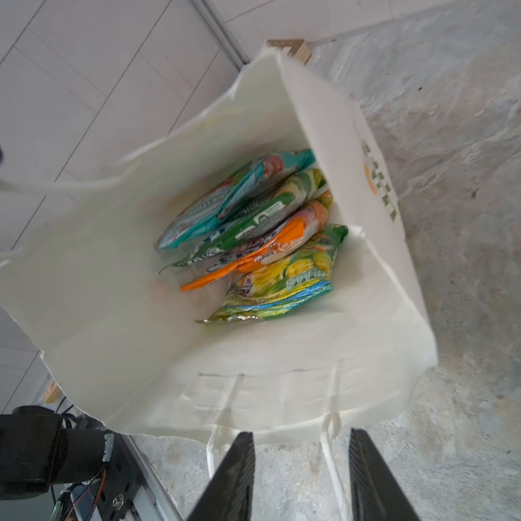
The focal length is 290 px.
Toward the green packet seen at [293, 281] in the image: is the Spring Tea packet seen at [255, 178] moved up or down?
[A] up
[B] down

[B]

If I jog the gripper right, will it be heading away from the Spring Tea packet seen at [255, 178]?
[A] Yes
[B] No

[A]

in the photo, which way should the gripper shift sideways to get out of the way of the orange packet seen at [281, 241]?
[A] right
[B] left

[A]

